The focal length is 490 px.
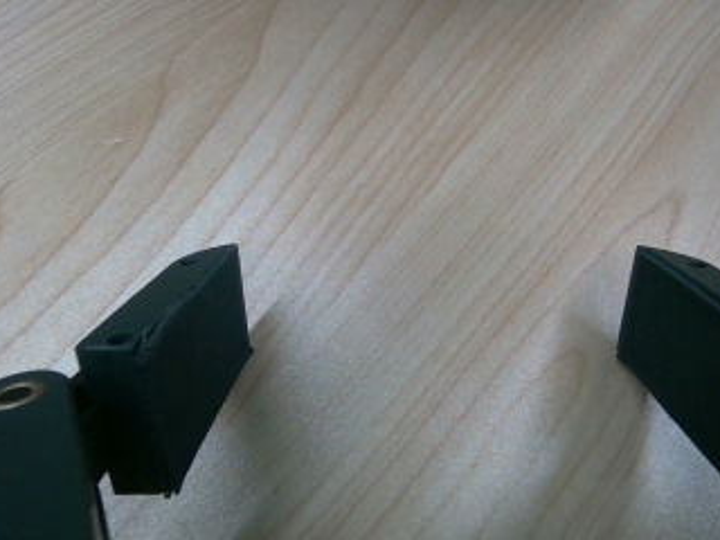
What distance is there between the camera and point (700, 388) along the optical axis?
70 millimetres

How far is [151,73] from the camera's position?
0.462 ft

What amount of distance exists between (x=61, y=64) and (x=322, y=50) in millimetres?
75

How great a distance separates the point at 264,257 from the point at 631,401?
8.4 cm

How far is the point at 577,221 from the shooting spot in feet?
0.37

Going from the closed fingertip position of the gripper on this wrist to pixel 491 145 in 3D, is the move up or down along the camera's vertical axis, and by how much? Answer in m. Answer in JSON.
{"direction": "up", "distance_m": 0.039}

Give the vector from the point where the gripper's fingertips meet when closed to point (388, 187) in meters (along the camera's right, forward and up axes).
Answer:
(-0.011, 0.008, 0.027)

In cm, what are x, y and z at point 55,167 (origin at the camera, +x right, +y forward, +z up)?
(-7.7, 12.8, 2.6)

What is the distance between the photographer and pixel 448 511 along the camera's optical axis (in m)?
0.09

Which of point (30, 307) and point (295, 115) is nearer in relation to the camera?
point (30, 307)

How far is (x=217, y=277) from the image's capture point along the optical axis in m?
0.08

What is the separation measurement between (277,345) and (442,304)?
36mm

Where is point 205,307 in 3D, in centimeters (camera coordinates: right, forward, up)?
(-2.4, 7.7, -0.6)

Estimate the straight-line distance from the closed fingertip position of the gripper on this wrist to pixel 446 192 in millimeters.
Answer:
27

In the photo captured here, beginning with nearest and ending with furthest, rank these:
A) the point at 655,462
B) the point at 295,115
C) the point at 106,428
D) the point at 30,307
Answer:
the point at 106,428 < the point at 655,462 < the point at 30,307 < the point at 295,115

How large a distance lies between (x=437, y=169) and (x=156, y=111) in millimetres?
77

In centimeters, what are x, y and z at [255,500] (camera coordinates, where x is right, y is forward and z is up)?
(-1.9, 9.1, -4.2)

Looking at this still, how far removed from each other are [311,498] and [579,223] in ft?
0.28

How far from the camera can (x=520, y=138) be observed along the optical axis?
4.91 inches

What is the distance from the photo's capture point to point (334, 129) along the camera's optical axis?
0.422 feet

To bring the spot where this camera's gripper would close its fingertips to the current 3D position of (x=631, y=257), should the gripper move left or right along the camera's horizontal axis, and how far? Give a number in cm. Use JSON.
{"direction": "right", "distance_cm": 4.4}

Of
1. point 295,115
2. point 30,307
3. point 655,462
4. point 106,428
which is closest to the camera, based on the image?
point 106,428

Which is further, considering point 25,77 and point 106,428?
point 25,77

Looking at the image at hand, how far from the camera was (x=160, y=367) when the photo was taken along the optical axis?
0.07m

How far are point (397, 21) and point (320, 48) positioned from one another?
0.03 m

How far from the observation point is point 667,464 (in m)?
0.09

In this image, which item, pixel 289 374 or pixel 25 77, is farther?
pixel 25 77
